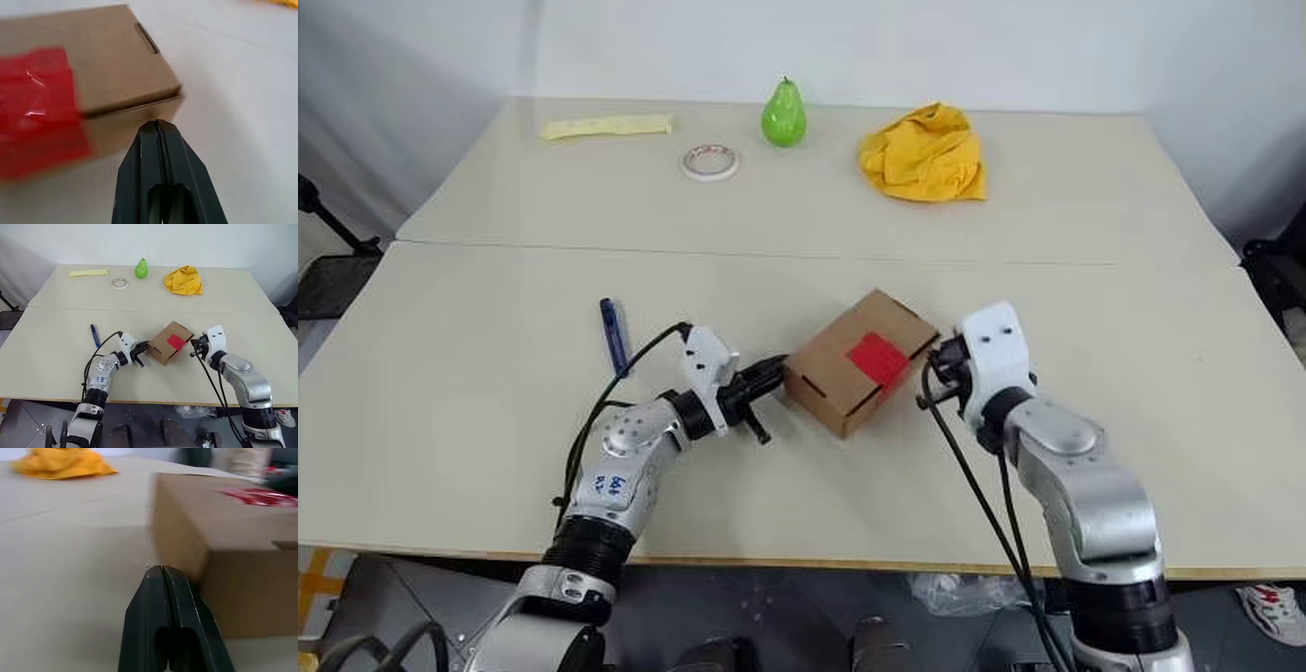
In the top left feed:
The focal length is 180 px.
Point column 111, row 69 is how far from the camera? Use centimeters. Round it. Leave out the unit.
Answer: 9
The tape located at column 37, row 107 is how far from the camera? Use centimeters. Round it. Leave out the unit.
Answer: 8
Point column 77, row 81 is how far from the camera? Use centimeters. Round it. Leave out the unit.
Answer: 9
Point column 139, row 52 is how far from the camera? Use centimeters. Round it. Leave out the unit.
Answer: 10
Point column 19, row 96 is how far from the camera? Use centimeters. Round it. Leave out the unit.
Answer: 8
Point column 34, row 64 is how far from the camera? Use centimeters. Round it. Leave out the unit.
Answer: 9
